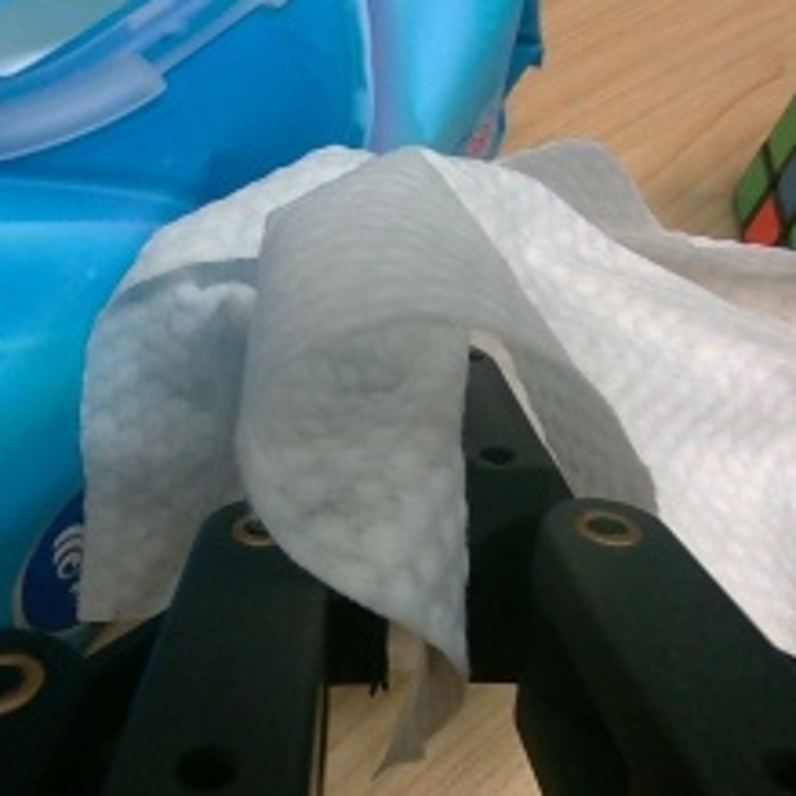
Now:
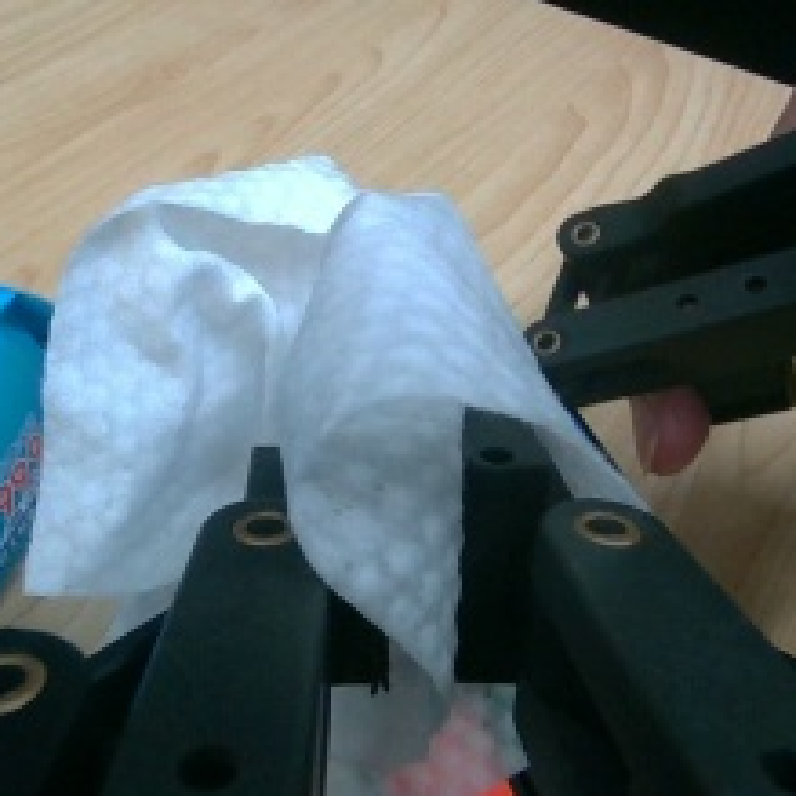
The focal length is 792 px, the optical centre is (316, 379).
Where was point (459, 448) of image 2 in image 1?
moved
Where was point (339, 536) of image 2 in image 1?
moved
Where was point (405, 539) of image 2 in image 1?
moved
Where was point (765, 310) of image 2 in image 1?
out of view
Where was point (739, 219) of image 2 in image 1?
out of view
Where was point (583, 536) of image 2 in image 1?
on the gripper
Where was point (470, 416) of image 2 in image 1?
moved
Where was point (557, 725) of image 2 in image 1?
on the gripper
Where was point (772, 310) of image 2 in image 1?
out of view
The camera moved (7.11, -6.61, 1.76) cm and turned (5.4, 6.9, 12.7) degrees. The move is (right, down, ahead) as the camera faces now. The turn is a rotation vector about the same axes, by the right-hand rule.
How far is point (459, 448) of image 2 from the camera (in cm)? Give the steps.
In image 1: it moved, so can't triangulate
Depth ≈ 7.9 cm
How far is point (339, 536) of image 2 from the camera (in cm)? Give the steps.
In image 1: it moved, so can't triangulate
Depth ≈ 7.4 cm
